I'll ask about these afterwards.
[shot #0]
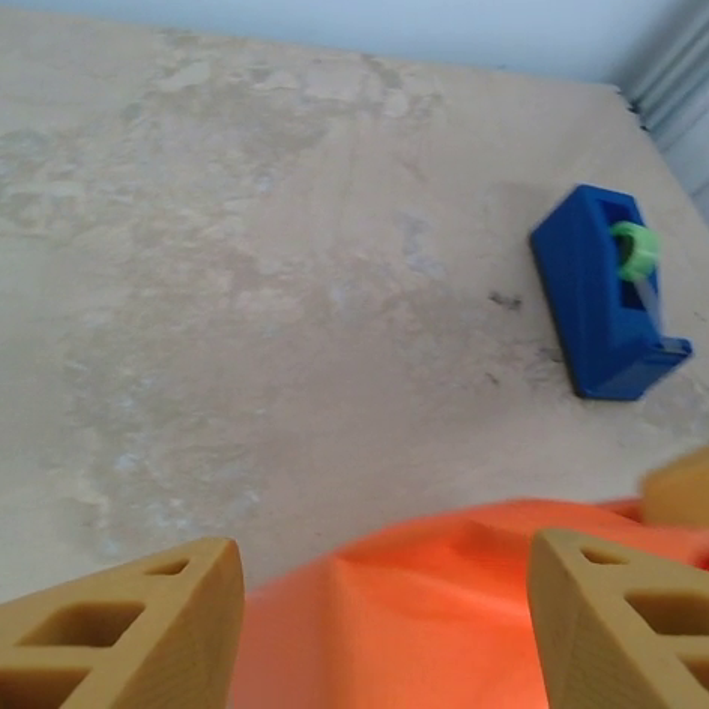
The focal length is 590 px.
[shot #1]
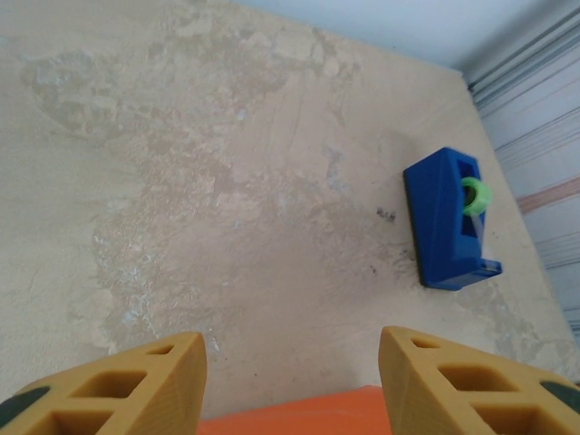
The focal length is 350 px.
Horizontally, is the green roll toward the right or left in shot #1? right
